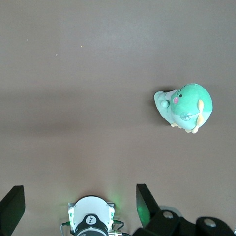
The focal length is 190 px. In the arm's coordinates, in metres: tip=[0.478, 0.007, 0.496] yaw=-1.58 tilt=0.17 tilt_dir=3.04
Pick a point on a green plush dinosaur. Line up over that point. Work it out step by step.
Green plush dinosaur: at (186, 106)
Where the gripper would land: (90, 94)
Offset right in the image ≈ 0.247 m
Offset up in the image ≈ -0.007 m
Image right, in the arm's axes = (cos(yaw), sin(yaw)) = (cos(-1.58), sin(-1.58)) = (-0.009, -1.000)
Image up, in the arm's axes = (-sin(yaw), cos(yaw)) = (1.000, -0.009)
Move = offset right · image right + offset up · image up = 0.247 · (-0.009, -1.000) + (-0.007) · (1.000, -0.009) = (-0.009, -0.247) m
Target = tip + move = (0.478, 0.007) + (-0.009, -0.247) = (0.469, -0.240) m
Length of the move = √((-0.009)² + (-0.247)²) = 0.247 m
Already lined up (within 0.02 m)? 0.247 ≥ 0.02, so no
